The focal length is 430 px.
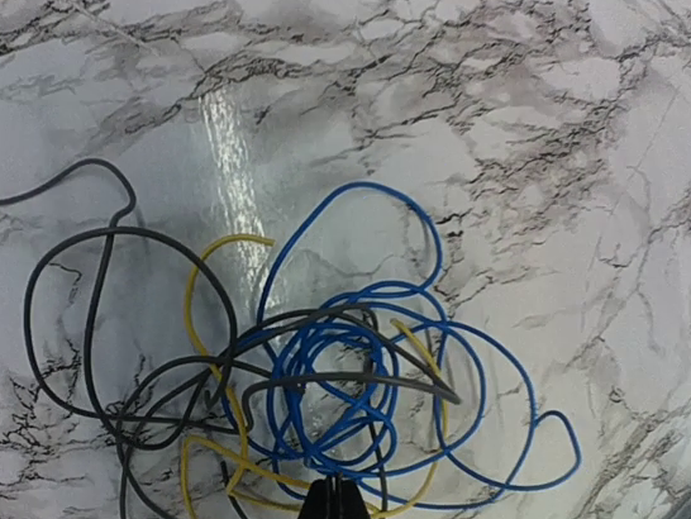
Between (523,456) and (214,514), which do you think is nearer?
(214,514)

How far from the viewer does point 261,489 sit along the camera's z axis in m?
0.14

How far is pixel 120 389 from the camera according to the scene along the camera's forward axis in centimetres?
12.5

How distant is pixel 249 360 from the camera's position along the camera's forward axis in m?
0.14

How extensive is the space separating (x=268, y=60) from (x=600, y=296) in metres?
0.18

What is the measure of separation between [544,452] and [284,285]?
14.4 cm

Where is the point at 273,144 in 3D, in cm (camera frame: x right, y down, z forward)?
(-2.5, -4.0, 14.4)

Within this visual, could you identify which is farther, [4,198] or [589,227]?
[589,227]

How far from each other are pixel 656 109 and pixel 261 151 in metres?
0.25

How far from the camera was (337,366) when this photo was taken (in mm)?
146

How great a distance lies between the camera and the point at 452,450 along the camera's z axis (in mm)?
155

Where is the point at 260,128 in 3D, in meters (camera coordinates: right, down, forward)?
(-0.030, -0.046, 0.143)

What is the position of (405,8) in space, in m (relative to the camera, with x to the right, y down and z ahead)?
(0.027, -0.109, 0.163)

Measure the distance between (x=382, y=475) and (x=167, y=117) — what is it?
5.89 inches

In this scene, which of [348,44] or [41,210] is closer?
[41,210]

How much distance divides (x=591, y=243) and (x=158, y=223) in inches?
7.45

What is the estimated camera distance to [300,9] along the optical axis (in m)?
0.15

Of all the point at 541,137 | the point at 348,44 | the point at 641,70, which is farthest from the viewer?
the point at 641,70

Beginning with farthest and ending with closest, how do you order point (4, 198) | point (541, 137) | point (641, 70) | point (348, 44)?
point (641, 70) → point (541, 137) → point (348, 44) → point (4, 198)

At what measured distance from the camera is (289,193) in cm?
14.5

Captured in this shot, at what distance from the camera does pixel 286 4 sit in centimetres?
14.8

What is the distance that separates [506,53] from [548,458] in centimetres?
19.2

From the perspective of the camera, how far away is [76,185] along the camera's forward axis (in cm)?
12.4
